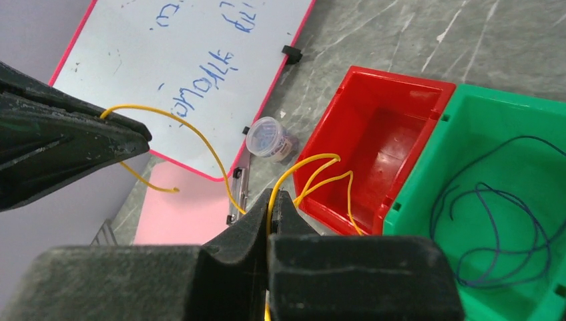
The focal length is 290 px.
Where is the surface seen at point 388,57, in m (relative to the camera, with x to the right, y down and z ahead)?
(0.142, -0.142, 0.406)

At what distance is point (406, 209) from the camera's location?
9.88 inches

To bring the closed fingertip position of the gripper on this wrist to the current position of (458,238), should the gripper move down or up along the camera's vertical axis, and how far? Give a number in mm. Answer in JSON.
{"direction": "down", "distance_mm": 59}

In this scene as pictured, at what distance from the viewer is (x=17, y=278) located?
0.651 metres

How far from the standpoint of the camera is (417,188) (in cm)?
25.0

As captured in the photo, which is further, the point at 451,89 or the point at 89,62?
the point at 89,62

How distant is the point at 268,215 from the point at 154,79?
426mm

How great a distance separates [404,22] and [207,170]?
1.222ft

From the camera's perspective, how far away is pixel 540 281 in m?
0.236

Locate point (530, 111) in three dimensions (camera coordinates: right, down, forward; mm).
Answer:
(187, -37, 221)

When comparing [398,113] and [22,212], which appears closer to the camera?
[398,113]

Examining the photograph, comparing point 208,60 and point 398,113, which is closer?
point 398,113

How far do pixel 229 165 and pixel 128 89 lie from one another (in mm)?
194

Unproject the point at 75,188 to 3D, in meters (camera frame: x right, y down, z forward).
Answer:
(-0.479, 0.067, 0.645)

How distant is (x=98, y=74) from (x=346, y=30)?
39.5 centimetres

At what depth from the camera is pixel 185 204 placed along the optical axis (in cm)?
55.7

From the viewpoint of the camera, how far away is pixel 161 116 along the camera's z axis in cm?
45.5

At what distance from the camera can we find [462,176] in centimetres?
29.8

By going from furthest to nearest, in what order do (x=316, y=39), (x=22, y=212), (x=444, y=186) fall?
(x=22, y=212) > (x=316, y=39) > (x=444, y=186)

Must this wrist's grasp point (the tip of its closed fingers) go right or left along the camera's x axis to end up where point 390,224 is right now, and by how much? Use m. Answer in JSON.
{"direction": "right", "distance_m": 0.094}

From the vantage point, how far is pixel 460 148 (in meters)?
0.295

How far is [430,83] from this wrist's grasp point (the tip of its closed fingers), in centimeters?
20.8

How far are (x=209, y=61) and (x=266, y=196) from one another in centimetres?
40.0

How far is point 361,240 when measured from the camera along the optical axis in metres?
0.034

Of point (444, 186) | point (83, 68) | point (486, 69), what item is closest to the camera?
point (444, 186)

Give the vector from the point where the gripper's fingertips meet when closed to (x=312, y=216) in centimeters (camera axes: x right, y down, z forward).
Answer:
(3.5, 5.1, 20.3)

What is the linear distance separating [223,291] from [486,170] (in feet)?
1.048
